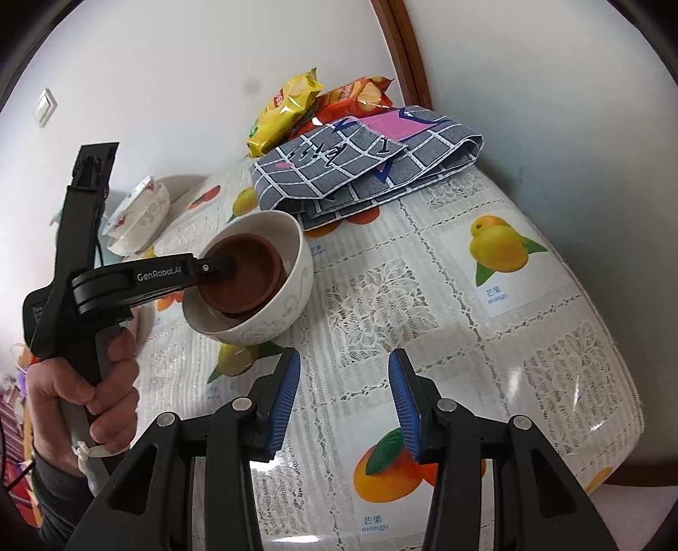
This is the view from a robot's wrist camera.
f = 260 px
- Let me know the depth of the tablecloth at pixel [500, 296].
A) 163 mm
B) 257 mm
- A
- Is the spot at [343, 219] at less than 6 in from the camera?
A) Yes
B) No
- B
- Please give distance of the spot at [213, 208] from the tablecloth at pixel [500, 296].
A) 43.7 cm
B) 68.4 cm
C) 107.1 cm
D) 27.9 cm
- A
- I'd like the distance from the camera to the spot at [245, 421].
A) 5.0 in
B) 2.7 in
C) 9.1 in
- B
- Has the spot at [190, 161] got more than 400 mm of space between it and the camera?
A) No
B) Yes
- B
